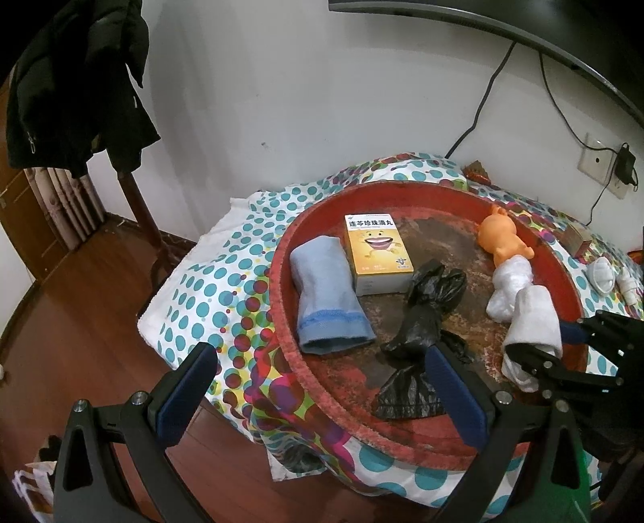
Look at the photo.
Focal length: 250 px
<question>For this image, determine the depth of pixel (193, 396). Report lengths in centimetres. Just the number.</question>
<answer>7.7</answer>
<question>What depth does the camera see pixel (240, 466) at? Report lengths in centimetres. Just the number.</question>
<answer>55.1</answer>
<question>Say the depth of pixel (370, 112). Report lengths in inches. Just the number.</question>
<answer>16.4</answer>
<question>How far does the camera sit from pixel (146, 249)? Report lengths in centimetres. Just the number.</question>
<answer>123.4</answer>
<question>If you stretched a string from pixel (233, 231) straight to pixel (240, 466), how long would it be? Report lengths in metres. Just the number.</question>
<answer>0.681</answer>
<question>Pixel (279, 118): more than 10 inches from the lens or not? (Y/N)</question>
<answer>Y</answer>
